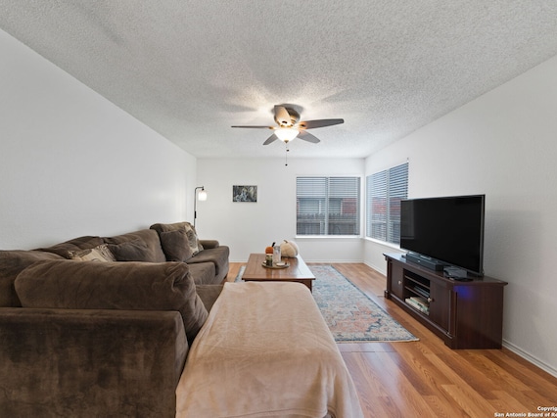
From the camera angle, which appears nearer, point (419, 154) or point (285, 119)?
point (285, 119)

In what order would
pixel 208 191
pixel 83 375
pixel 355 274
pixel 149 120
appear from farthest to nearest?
pixel 208 191 > pixel 355 274 > pixel 149 120 > pixel 83 375

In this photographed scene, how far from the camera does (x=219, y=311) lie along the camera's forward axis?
1.51m

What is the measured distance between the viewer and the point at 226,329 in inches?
49.8

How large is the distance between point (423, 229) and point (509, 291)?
0.91m

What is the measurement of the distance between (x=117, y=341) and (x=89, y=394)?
0.26 metres

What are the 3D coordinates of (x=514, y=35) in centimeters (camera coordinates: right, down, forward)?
(159, -117, 179)

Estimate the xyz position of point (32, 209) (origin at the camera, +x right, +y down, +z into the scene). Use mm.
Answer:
(-1896, 1, 1825)

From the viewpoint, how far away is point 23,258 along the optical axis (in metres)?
1.22

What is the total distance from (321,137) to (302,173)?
179cm

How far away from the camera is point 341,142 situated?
448cm

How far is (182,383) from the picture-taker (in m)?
0.99

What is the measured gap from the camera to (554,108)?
209 centimetres

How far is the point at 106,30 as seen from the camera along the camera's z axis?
5.35 feet

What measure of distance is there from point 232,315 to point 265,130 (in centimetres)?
296

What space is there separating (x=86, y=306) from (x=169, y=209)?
3602 mm

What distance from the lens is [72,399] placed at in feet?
3.26

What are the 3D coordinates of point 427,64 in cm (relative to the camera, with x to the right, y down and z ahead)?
(120, -117, 210)

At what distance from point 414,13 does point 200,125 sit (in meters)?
2.78

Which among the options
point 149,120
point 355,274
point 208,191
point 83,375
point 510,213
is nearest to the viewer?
point 83,375

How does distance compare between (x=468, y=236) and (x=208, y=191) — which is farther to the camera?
(x=208, y=191)

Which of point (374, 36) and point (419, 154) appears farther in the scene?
point (419, 154)

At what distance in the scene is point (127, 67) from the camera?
6.76 ft
